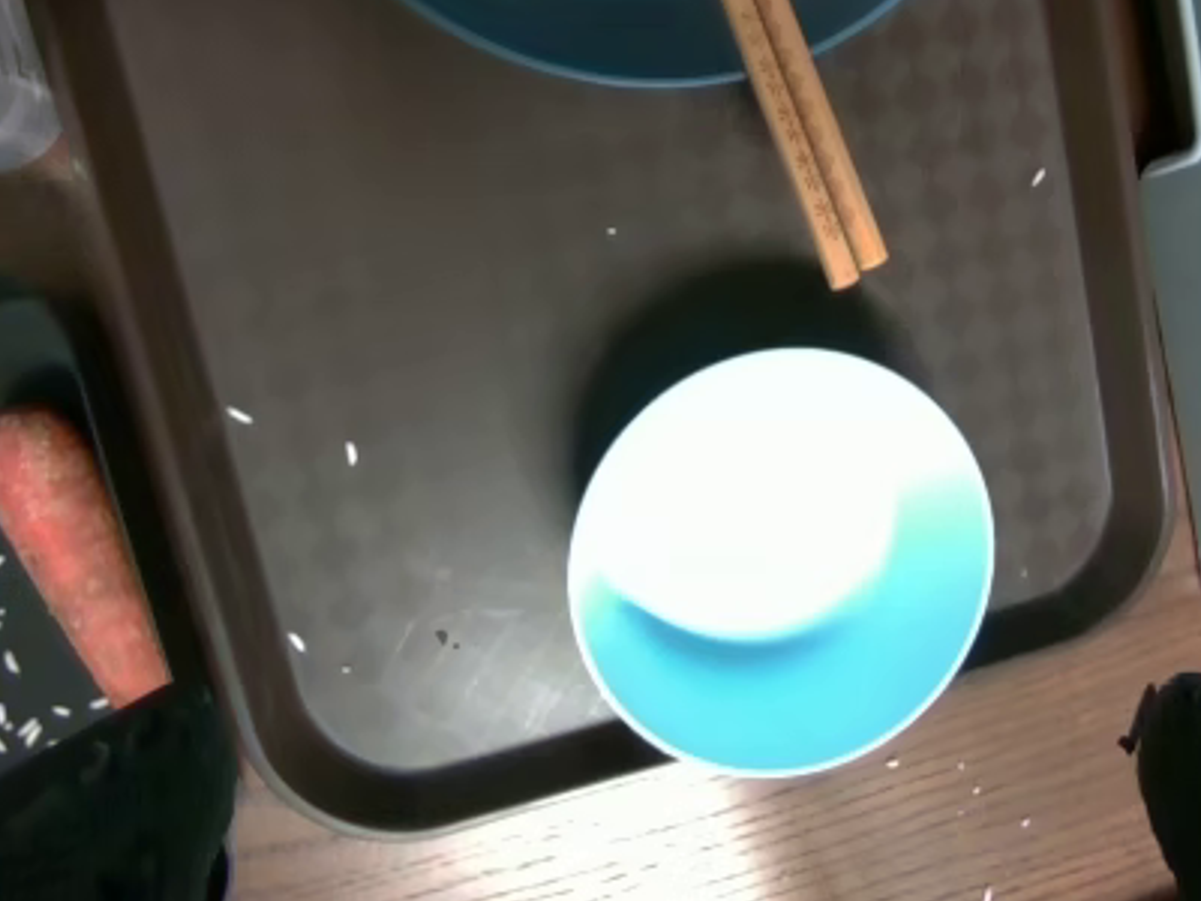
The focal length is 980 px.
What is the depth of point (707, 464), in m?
0.300
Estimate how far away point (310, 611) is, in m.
0.288
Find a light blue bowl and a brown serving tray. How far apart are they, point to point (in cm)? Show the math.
Light blue bowl: pixel (779, 704), depth ≈ 29.3 cm
Brown serving tray: pixel (445, 244), depth ≈ 28.3 cm
Offset in the image plane ≈ 16.8 cm
Depth offset = 29.3 - 28.3 = 1.0 cm
Distance = sqrt(offset in the image plane^2 + depth offset^2) = sqrt(16.8^2 + 1.0^2) = 16.8 cm
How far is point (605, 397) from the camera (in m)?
0.297
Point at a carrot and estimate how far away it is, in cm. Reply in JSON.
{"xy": [40, 476], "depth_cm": 24.7}
